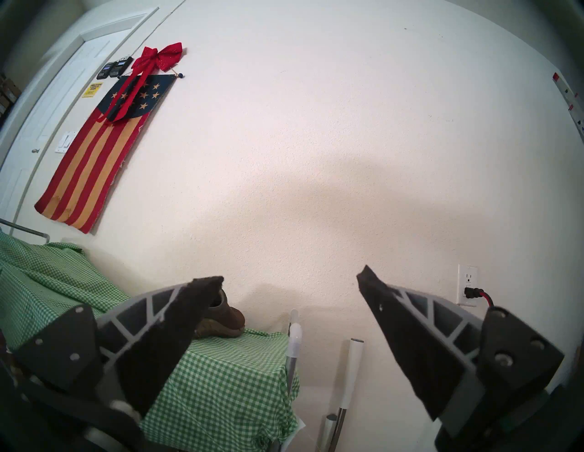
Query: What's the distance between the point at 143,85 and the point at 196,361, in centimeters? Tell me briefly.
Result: Best guess: 108.5 cm.
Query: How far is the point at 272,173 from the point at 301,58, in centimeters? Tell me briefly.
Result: Approximately 55.1 cm.
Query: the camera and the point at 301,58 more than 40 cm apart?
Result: yes
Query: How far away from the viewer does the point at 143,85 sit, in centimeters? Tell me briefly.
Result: Around 83.3 cm.
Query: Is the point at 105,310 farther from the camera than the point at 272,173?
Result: no
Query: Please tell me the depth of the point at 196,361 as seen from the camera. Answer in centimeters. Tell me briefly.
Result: The point at 196,361 sits about 23.3 cm away.
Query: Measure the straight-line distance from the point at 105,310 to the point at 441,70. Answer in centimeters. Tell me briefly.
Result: My estimate is 137.6 cm.
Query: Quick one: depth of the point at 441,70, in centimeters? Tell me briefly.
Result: Roughly 80.6 cm from the viewpoint.
